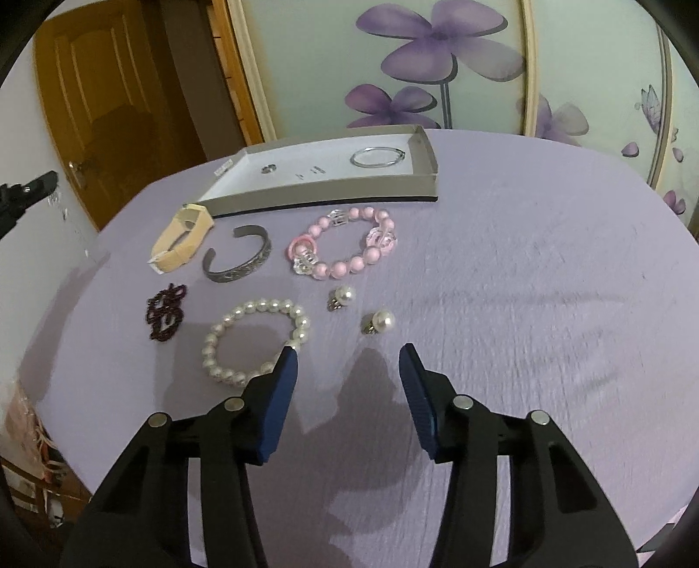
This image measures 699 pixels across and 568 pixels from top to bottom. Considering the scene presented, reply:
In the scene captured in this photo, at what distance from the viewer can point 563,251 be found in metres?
0.171

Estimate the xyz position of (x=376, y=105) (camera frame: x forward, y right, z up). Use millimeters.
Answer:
(653, 79, 517)

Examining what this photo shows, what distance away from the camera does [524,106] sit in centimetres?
54.8

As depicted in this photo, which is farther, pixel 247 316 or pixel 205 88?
pixel 205 88

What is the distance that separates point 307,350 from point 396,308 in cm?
6.0

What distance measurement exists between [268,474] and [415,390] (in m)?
0.087

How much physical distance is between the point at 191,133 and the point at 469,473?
2127mm

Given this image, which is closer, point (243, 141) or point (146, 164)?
point (146, 164)

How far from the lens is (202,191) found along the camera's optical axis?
1.023 feet

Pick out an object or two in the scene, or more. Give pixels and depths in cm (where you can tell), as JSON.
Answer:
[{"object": "grey tray", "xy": [323, 192], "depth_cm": 24.8}, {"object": "grey cuff", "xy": [238, 260], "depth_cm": 22.3}, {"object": "ring", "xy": [269, 168]}, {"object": "pearl bracelet", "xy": [256, 341]}, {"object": "beige watch", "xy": [184, 238]}, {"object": "dark red bead bracelet", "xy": [166, 313]}]

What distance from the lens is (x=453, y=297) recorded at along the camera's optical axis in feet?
0.530

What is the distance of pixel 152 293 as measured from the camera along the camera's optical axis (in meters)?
0.216

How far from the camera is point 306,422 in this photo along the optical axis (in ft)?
0.405

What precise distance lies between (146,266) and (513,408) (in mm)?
364

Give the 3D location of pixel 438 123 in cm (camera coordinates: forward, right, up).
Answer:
(66.5, 26.5, 47.3)

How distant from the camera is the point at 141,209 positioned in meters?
0.411

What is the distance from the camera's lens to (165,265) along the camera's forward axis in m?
0.227

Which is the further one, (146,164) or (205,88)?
(205,88)
